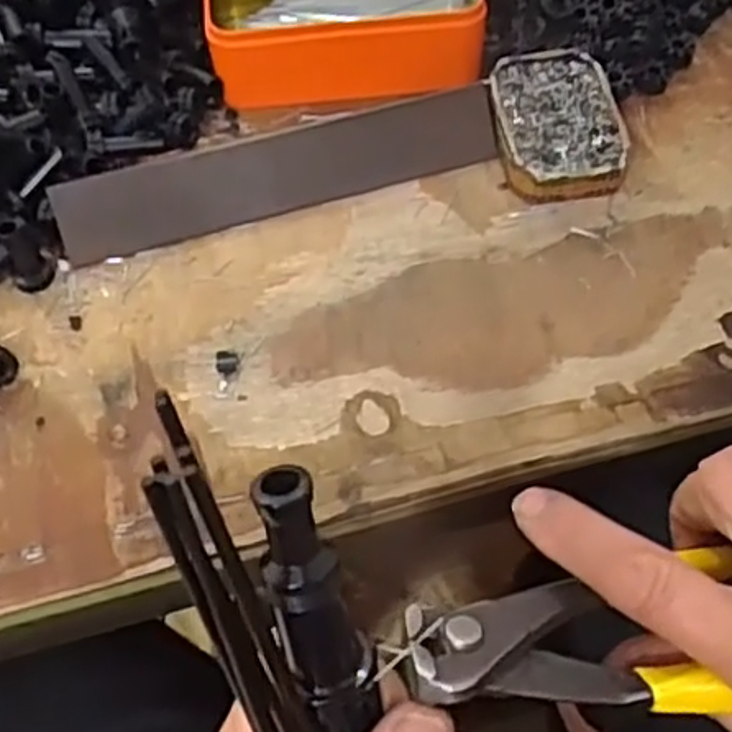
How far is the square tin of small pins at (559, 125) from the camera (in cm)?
48.7
